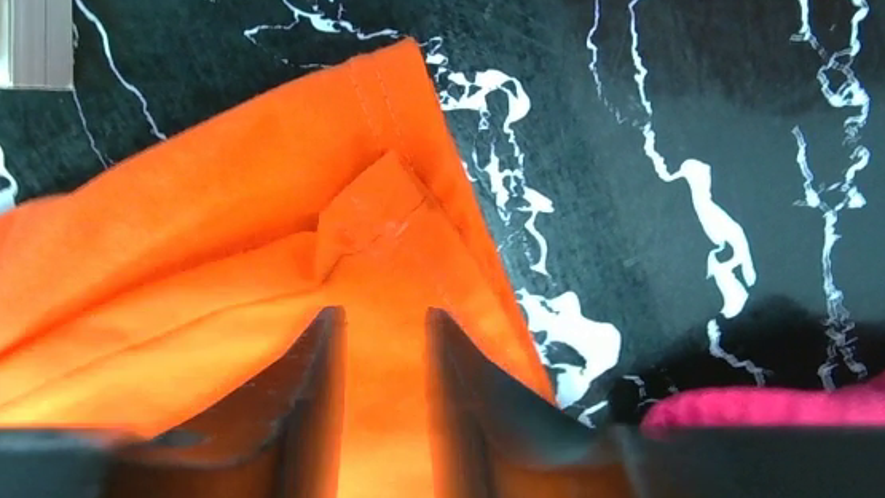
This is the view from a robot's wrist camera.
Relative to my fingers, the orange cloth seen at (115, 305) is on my left.
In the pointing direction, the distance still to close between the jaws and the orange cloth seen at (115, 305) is 1.1cm.
